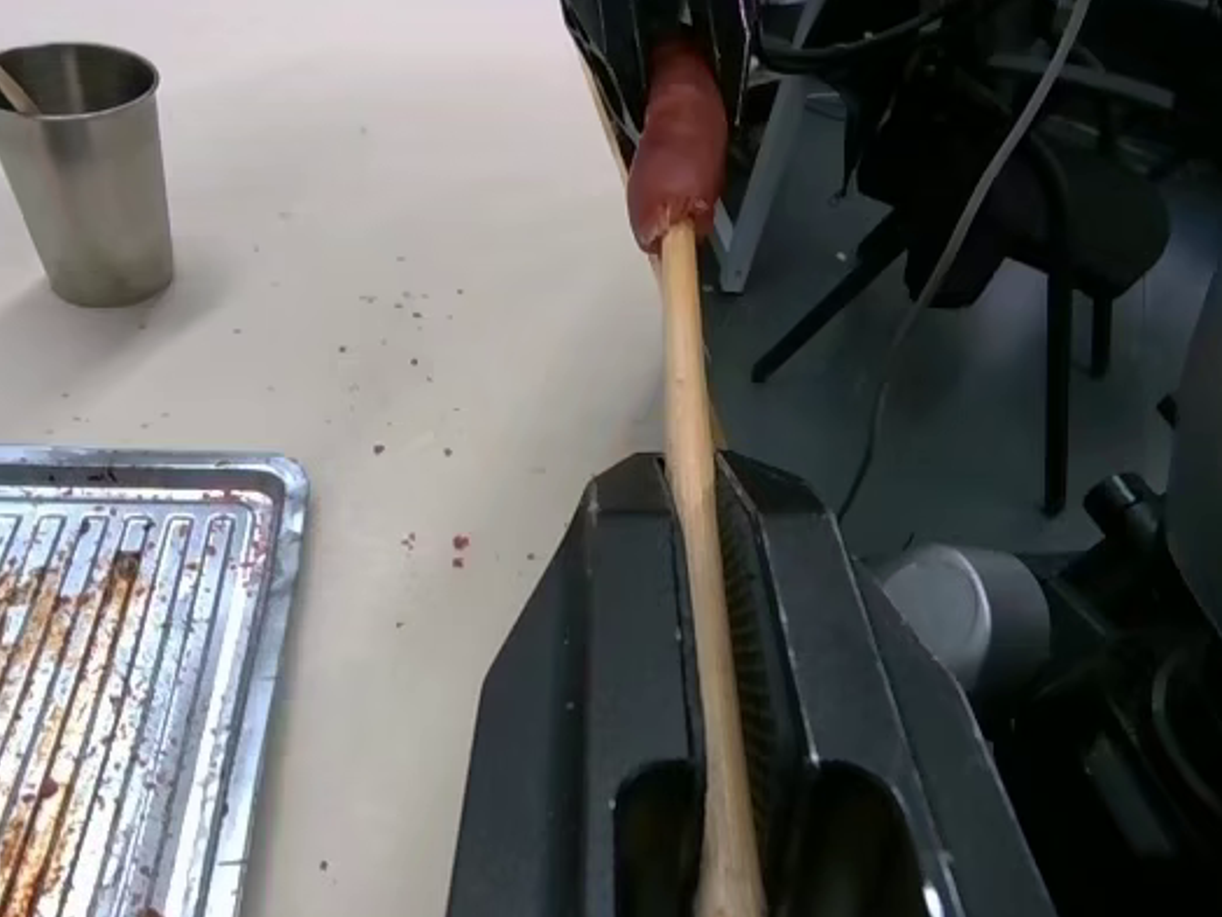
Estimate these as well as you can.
<question>What does the grey cup measure across?</question>
<answer>5.5 cm</answer>
<question>Order the skewer and the grey cup by distance to the camera: which is closest?</question>
<answer>the skewer</answer>
